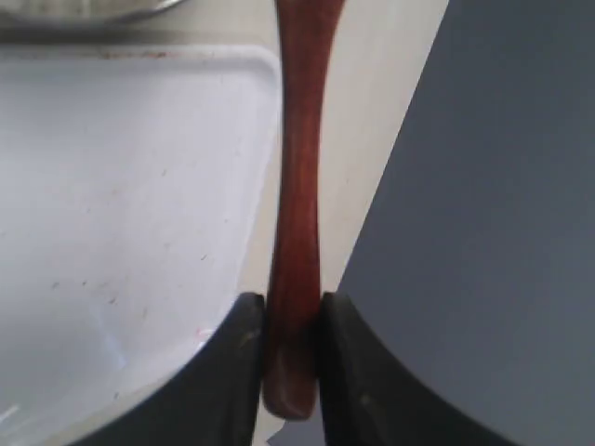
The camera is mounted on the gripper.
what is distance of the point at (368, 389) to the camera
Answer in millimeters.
74 millimeters.
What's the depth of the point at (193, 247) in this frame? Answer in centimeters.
31.2 centimeters.
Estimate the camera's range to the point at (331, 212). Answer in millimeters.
415 millimeters.
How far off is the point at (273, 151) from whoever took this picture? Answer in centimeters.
31.5 centimeters.
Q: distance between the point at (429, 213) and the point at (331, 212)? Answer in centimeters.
11.6 centimeters.
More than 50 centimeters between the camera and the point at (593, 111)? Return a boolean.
False
